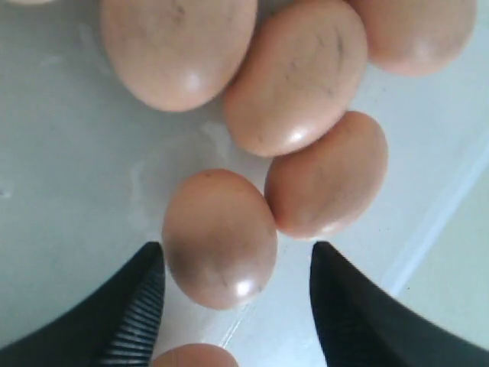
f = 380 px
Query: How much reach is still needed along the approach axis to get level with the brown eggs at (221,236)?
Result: 0.006m
